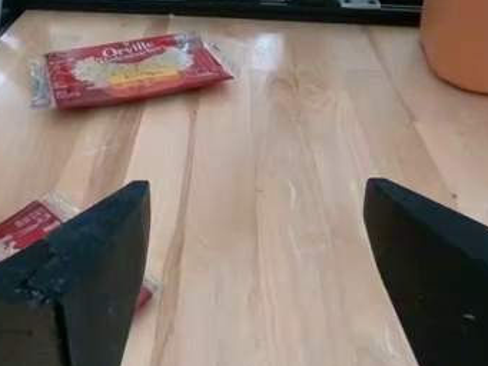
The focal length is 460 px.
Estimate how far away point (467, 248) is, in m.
0.070
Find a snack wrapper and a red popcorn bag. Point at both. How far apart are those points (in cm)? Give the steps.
Snack wrapper: pixel (47, 210), depth ≈ 28.7 cm
Red popcorn bag: pixel (153, 66), depth ≈ 42.7 cm
Gap in the image plane ≈ 11.6 cm
Depth gap = 42.7 − 28.7 = 14.0 cm
Distance = √(gap in the image plane² + depth gap²) = √(11.6² + 14.0²) = 18.2 cm
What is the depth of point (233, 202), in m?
0.310
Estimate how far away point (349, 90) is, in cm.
43.4
